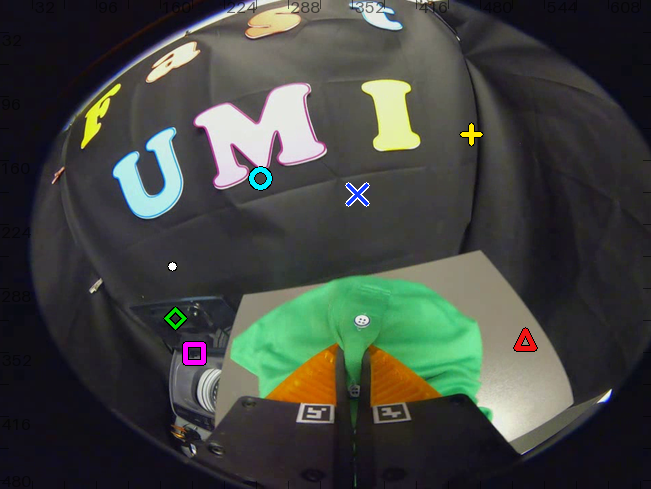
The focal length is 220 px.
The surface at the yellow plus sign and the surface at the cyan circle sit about 0.750 m from each other.
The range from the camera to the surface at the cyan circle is 0.632 m.
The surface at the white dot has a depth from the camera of 0.723 m.
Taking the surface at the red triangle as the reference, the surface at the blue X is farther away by 0.538 m.
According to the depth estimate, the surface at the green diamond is 0.380 m from the camera.
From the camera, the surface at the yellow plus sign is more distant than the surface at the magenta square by 0.091 m.
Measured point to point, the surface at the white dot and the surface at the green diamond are 0.446 m apart.
